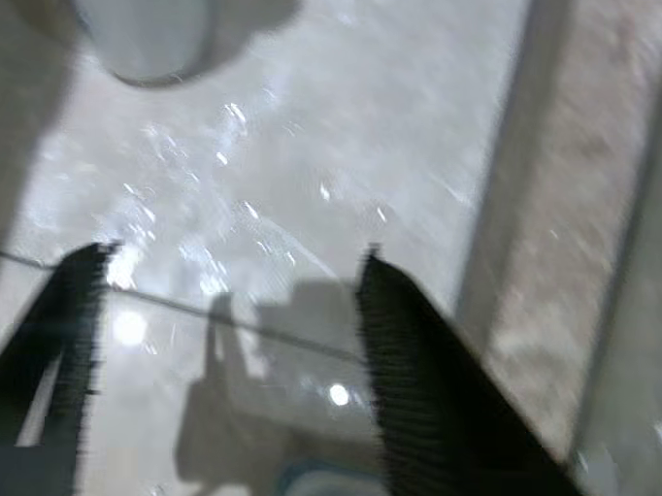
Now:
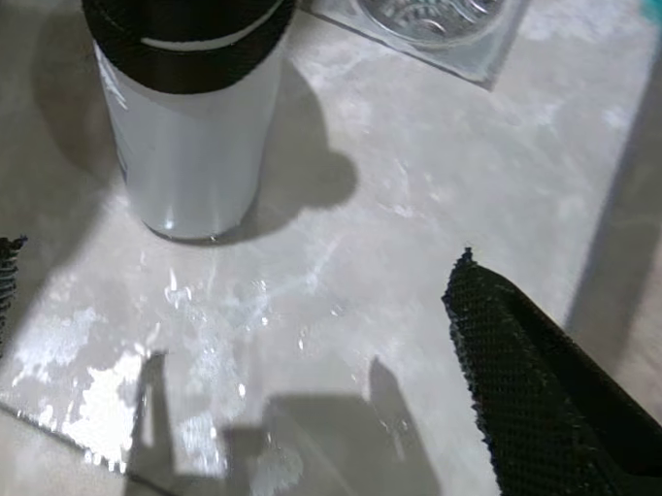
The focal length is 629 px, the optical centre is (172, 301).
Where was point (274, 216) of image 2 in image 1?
[228, 46]
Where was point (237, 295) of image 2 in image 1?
[208, 124]
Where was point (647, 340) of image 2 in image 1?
[568, 85]
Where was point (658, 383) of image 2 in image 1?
[576, 121]
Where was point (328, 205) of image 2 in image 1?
[278, 26]
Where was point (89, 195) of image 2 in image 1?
[58, 59]
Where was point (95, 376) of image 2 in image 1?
[99, 219]
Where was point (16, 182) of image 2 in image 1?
out of view
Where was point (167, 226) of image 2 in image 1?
[134, 73]
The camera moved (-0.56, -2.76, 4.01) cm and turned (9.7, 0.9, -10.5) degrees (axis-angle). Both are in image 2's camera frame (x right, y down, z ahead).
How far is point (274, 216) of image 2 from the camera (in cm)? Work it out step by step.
Same point in image 1: (228, 46)
Lens distortion: small
With the camera's turn undone = (228, 46) rotated by (-9.7, -0.9, 10.5) degrees = (249, 175)
Parallax in y = 175 - 216 = -41 px
Pixels from centre = 175 - 301 = -126 px
Depth = (focal length × move down - pixels from centre × move ahead) / parallax = (629 × (-2.76) - (-126) × 4.01) / (-41) = (-1736.04 - (-505.26)) / (-41) = -1230.78 / (-41) = 30.0 cm
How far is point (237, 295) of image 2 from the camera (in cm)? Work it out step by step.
Same point in image 1: (208, 124)
Lens distortion: small
With the camera's turn undone = (208, 124) rotated by (-9.7, -0.9, 10.5) degrees = (218, 242)
Parallax in y = 242 - 295 = -53 px
Pixels from centre = 242 - 301 = -59 px
Depth = (focal length × move down - pixels from centre × move ahead) / parallax = (629 × (-2.76) - (-59) × 4.01) / (-53) = (-1736.04 - (-236.59)) / (-53) = -1499.45 / (-53) = 28.3 cm
